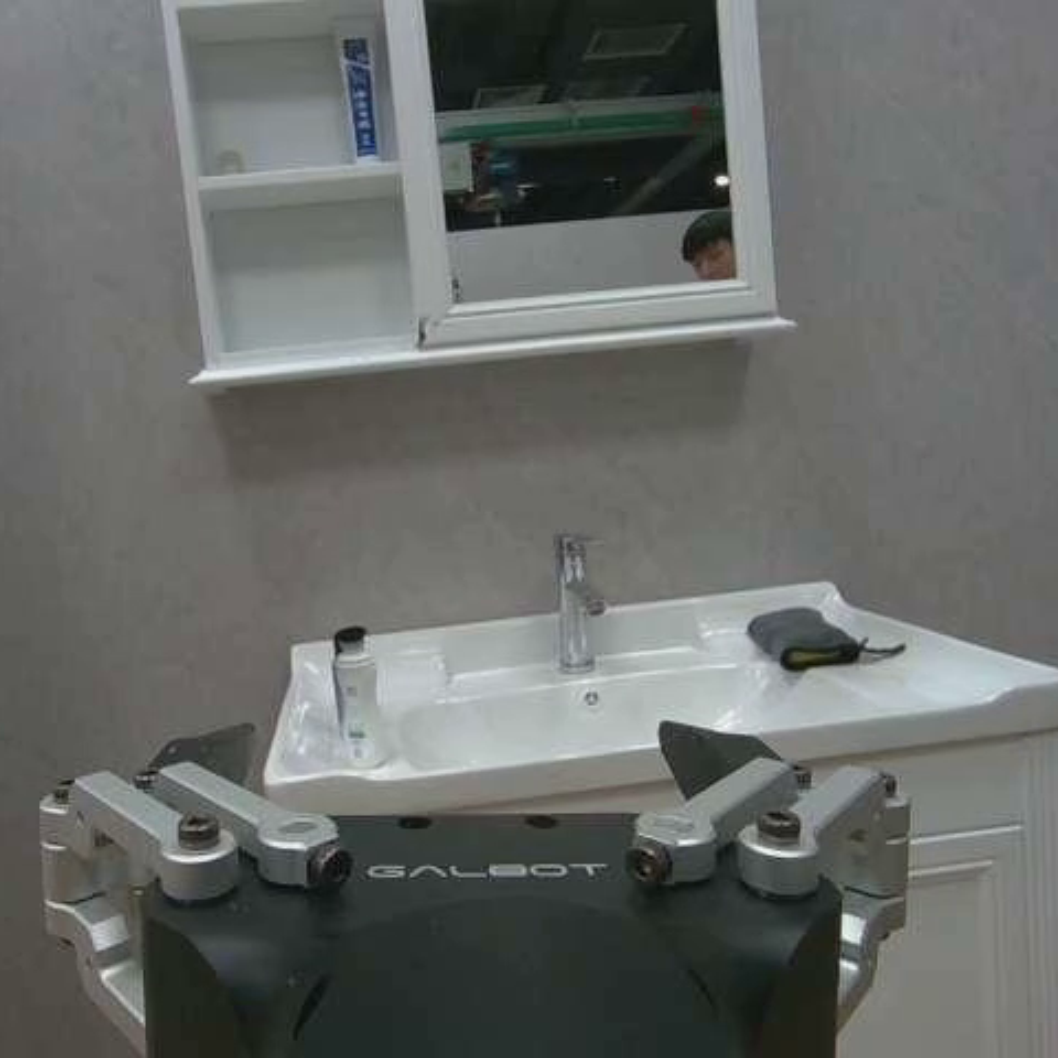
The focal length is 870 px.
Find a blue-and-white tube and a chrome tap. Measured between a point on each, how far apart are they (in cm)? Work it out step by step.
Blue-and-white tube: at (355, 95), depth ≈ 109.2 cm
Chrome tap: at (576, 598), depth ≈ 113.4 cm
Offset in the image plane ≈ 69.8 cm
Depth offset = 113.4 - 109.2 = 4.2 cm
Straight-line distance = sqrt(offset in the image plane^2 + depth offset^2) = sqrt(69.8^2 + 4.2^2) = 69.9 cm
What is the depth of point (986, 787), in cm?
83.1
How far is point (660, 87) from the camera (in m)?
1.095
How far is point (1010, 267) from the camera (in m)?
1.216
